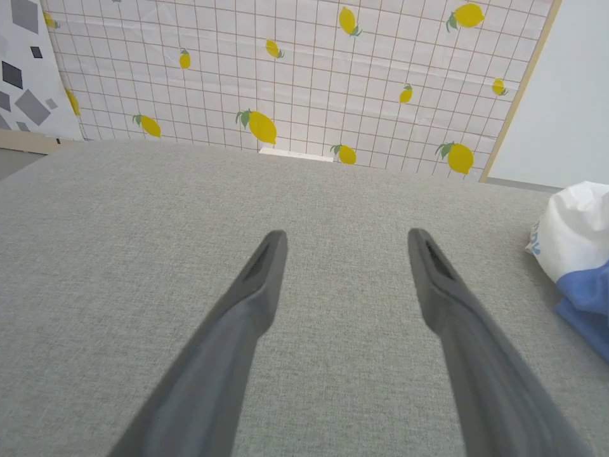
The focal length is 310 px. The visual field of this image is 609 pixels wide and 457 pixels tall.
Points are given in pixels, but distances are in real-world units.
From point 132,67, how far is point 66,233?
78.0 cm

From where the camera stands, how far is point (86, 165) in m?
0.361

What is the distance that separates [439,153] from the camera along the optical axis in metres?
0.862

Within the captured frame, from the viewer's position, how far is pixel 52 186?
32.2 centimetres

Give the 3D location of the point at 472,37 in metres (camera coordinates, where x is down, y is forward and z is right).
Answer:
(-0.458, 0.680, 0.399)

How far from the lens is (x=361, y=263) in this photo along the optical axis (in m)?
0.246

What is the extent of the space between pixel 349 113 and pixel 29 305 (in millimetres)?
784

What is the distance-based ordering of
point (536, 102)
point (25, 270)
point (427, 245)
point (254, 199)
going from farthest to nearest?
point (536, 102) → point (254, 199) → point (25, 270) → point (427, 245)

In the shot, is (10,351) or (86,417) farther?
(10,351)

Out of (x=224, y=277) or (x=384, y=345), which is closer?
(x=384, y=345)

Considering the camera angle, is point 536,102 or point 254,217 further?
point 536,102

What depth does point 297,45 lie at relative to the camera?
75.6 centimetres

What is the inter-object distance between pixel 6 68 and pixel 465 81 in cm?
126.0

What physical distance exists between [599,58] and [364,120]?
0.740 meters

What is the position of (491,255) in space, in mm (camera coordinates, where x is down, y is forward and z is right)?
(24, 263, 168)

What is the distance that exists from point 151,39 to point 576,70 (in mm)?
1208

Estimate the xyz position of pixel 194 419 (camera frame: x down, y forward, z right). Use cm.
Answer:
(3.4, 5.7, -1.9)

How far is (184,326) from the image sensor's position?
0.650ft

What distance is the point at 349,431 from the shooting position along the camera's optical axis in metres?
0.157

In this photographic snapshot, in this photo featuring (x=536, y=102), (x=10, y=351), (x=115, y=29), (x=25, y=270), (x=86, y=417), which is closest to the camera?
(x=86, y=417)

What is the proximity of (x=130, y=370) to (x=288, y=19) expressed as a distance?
31.47 inches

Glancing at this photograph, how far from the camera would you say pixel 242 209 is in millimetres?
297

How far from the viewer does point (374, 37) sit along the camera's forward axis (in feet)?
2.351
